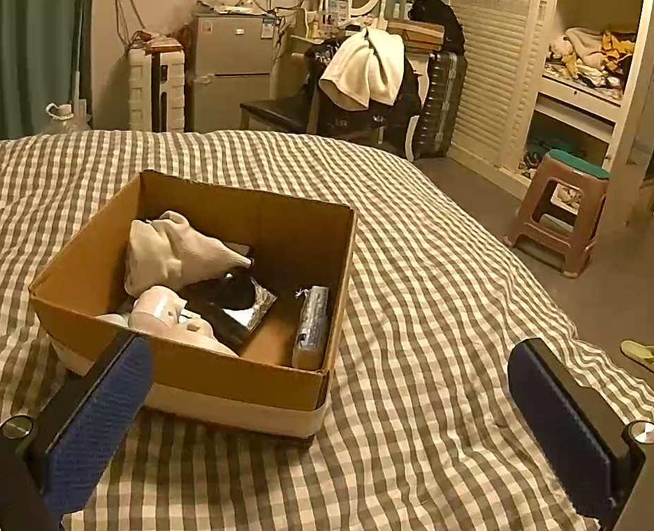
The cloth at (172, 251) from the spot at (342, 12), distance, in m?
2.29
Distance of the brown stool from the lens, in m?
1.81
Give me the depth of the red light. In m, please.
no red light in this image
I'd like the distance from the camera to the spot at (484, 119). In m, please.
2.53
